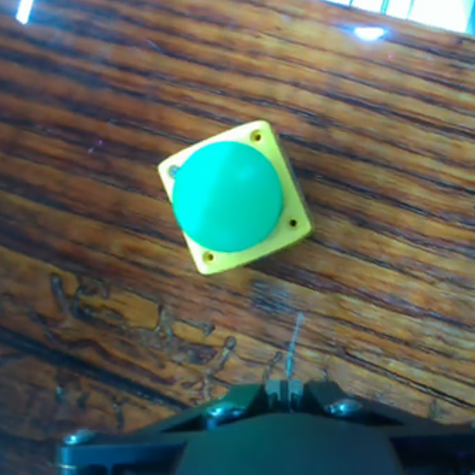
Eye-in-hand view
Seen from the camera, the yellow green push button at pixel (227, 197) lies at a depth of 339 mm.
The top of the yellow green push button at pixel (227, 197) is 95 mm above the work surface.
